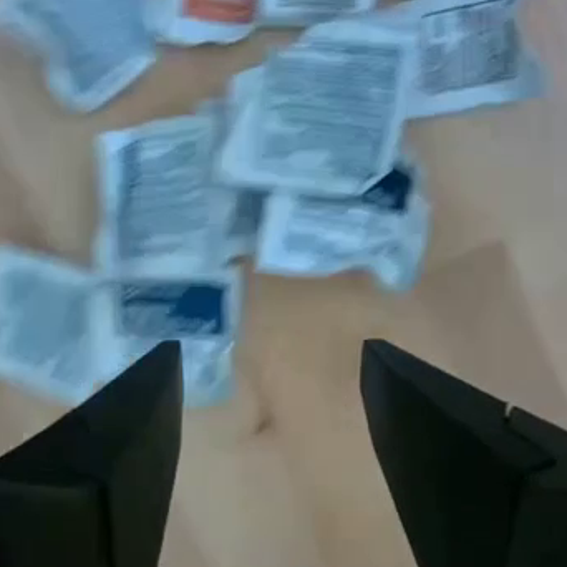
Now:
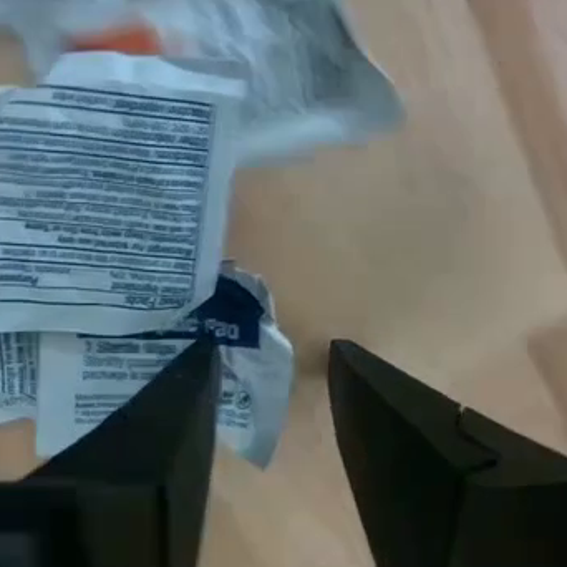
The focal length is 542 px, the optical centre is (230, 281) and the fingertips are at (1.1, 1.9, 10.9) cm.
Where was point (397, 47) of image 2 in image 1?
[547, 38]
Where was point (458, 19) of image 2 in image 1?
out of view
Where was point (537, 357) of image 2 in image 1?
out of view
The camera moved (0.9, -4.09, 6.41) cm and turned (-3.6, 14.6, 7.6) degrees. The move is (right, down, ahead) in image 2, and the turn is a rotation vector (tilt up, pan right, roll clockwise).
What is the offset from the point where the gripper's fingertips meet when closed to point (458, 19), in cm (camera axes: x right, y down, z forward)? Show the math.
Same point in image 1: out of view, so can't triangulate
Depth ≈ 9.0 cm
Right of the camera = (x − centre x) × depth ÷ focal length = (458 − 230) × 9.0 ÷ 542 = 3.8 cm
Down from the camera = (y − centre y) × depth ÷ focal length = (19 − 281) × 9.0 ÷ 542 = -4.4 cm
From the fingertips = (right, down, depth) − fingertips = (3.8, -4.4, 9.0) − (1.1, 1.9, 10.9) = (2.7, -6.3, -1.9) cm
Between the fingers? no
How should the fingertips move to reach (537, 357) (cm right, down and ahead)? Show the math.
Same point in image 1: out of view, so can't triangulate
Depth ≈ 11.0 cm
Right of the camera = (x − centre x) × depth ÷ focal length = (537 − 230) × 11.0 ÷ 542 = 6.2 cm
Down from the camera = (y − centre y) × depth ÷ focal length = (357 − 281) × 11.0 ÷ 542 = 1.5 cm
From the fingertips = (right, down, depth) − fingertips = (6.2, 1.5, 11.0) − (1.1, 1.9, 10.9) = (5.1, -0.4, 0.1) cm
Between the fingers? no
